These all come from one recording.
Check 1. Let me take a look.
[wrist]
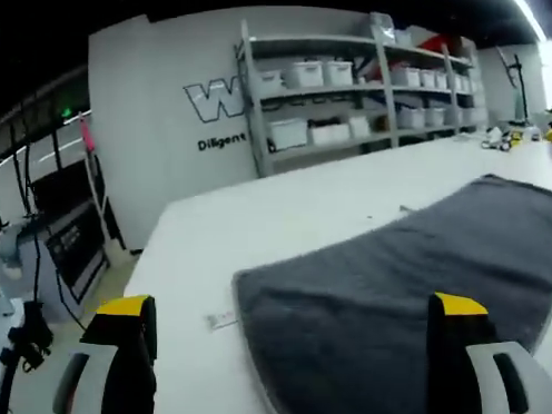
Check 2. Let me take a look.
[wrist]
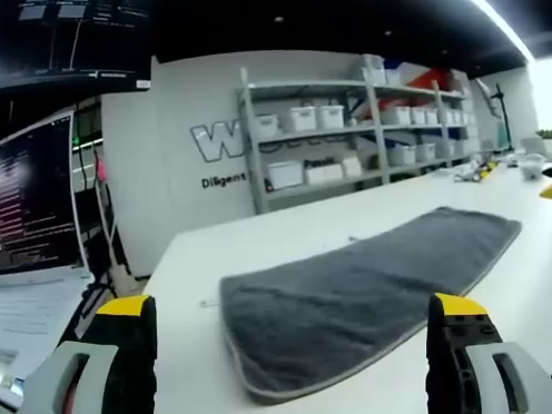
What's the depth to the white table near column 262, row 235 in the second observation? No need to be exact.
32 inches or so.
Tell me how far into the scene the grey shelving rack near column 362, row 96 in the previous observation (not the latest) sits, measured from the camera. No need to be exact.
Around 111 inches.
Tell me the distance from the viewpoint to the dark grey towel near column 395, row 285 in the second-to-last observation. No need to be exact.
I'd estimate 10 inches.
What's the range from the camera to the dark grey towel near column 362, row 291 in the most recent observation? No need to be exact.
It's about 14 inches away.
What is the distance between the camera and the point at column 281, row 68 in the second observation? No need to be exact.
Approximately 111 inches.
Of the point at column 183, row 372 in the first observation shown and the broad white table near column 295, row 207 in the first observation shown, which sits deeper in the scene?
The broad white table near column 295, row 207 in the first observation shown sits farther back.
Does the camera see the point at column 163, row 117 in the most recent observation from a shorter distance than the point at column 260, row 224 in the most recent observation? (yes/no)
No
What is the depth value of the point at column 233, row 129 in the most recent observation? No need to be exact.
Estimated at 107 inches.
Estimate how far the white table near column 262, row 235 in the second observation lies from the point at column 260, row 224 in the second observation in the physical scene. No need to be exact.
That's roughly 6 inches.
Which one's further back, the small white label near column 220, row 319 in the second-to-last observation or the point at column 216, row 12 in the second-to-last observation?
The point at column 216, row 12 in the second-to-last observation, I'd say.
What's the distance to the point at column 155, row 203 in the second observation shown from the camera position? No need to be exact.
Around 96 inches.
